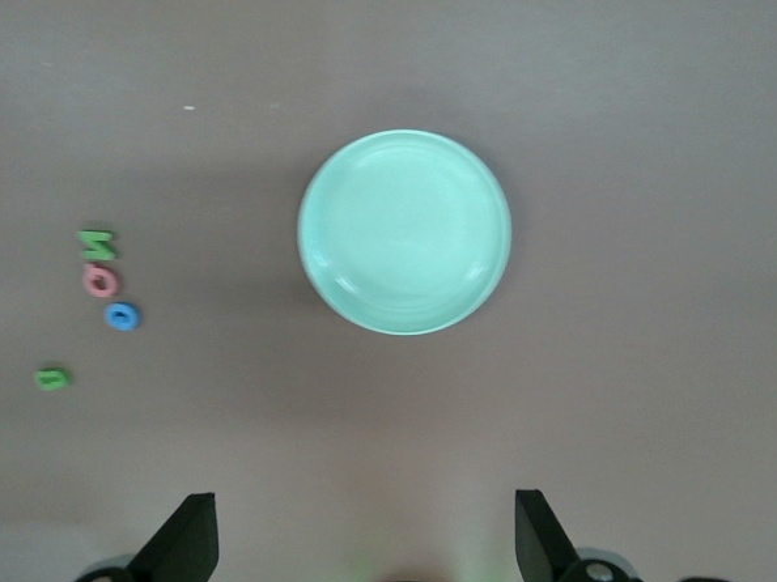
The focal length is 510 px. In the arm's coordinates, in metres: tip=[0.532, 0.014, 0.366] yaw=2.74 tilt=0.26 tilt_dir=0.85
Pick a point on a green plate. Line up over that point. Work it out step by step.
Green plate: pixel (404, 232)
Spot straight below the gripper: (414, 246)
Error right in the image ~ -0.008 m
Error up in the image ~ 0.015 m
Image right, in the arm's axes = (cos(yaw), sin(yaw)) = (cos(2.74), sin(2.74)) = (-0.920, 0.391)
Image up, in the arm's axes = (-sin(yaw), cos(yaw)) = (-0.391, -0.920)
Move = error right * image right + error up * image up = -0.008 * (-0.920, 0.391) + 0.015 * (-0.391, -0.920) = (0.001, -0.017) m
Target = tip + move = (0.532, 0.014) + (0.001, -0.017) = (0.533, -0.003) m
Length of the move = sqrt(0.001**2 + (-0.017)**2) = 0.017 m
Already lined up (within 0.02 m)? 0.017 < 0.02, so yes
